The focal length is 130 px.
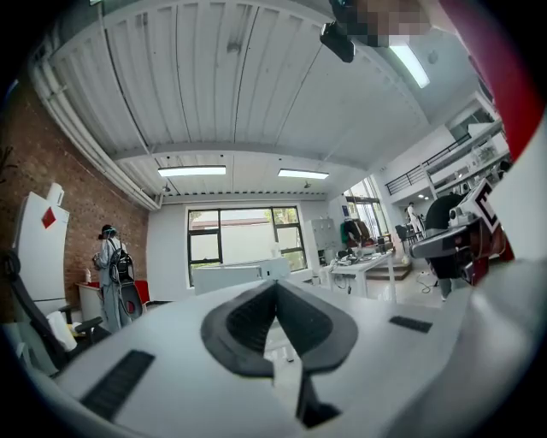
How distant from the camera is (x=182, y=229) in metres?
3.000

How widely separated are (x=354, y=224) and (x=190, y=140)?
5.084 metres

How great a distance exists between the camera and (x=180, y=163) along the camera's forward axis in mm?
2054

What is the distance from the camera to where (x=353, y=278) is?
164.8cm

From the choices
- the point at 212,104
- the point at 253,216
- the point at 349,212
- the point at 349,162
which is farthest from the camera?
the point at 349,212

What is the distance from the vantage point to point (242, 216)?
3861 millimetres

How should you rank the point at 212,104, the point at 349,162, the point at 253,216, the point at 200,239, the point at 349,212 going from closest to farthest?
1. the point at 212,104
2. the point at 349,162
3. the point at 200,239
4. the point at 253,216
5. the point at 349,212

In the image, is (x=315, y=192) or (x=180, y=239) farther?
(x=315, y=192)

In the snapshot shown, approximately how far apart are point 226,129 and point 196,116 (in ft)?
1.558

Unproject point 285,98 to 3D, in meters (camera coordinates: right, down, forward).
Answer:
(0.149, -1.571, 1.340)

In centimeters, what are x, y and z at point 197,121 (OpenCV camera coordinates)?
(-109.0, -134.9, 140.3)

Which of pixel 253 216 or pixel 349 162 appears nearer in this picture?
pixel 349 162

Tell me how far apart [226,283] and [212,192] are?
3485mm

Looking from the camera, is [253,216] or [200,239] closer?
[200,239]

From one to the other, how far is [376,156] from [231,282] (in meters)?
4.032

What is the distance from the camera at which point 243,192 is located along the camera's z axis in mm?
3698

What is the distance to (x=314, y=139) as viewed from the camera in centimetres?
208.7

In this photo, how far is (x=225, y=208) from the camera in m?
3.740

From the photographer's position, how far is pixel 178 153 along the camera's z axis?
1617 mm

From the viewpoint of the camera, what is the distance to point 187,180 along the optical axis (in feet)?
8.525

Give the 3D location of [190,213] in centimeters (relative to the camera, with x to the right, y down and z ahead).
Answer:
(-245.7, -12.5, 336.5)

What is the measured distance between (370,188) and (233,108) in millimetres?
6612

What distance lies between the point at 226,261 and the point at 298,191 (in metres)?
3.118
